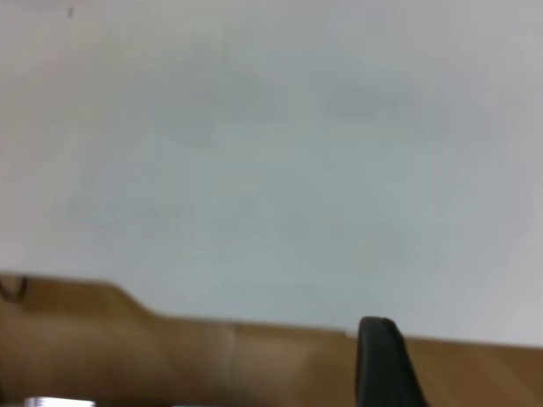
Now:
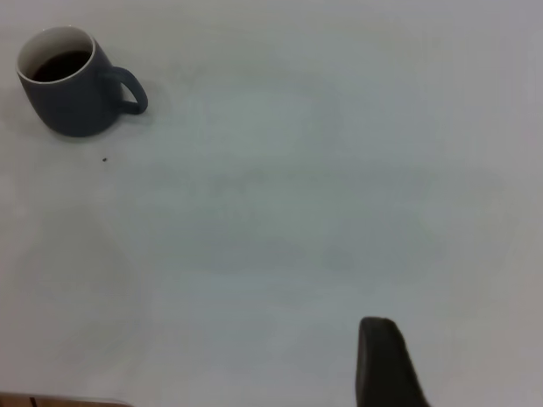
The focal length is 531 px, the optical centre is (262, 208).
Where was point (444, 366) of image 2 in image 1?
[434, 252]
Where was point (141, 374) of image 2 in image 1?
[135, 253]
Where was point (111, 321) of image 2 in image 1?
[101, 200]
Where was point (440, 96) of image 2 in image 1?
out of view
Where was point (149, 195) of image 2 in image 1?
[134, 62]
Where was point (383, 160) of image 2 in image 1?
[394, 28]
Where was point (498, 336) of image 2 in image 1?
[491, 225]
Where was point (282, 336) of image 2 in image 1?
[275, 220]
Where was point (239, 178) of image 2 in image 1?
[234, 45]
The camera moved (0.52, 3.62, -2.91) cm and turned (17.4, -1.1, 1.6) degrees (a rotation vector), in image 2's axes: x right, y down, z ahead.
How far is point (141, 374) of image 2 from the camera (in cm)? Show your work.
In image 1: (135, 253)
Lens distortion: small
Corrected for the turn = (135, 253) rotated by (-17.4, 1.1, -1.6) degrees = (140, 428)
Disparity in y = 428 - 374 = 54 px
Pixels from centre = 428 - 208 = 220 px
Depth = (focal length * move down - pixels from centre * move ahead) / disparity = (531 * 3.62 - 220 * (-2.91)) / 54 = (1922.22 - (-640.2)) / 54 = 2562.42 / 54 = 47.5 cm
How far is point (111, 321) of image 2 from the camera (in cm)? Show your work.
In image 1: (101, 200)
Lens distortion: small
Corrected for the turn = (101, 200) rotated by (-17.4, 1.1, -1.6) degrees = (107, 370)
Disparity in y = 370 - 321 = 49 px
Pixels from centre = 370 - 208 = 162 px
Depth = (focal length * move down - pixels from centre * move ahead) / disparity = (531 * 3.62 - 162 * (-2.91)) / 49 = (1922.22 - (-471.42)) / 49 = 2393.64 / 49 = 48.8 cm
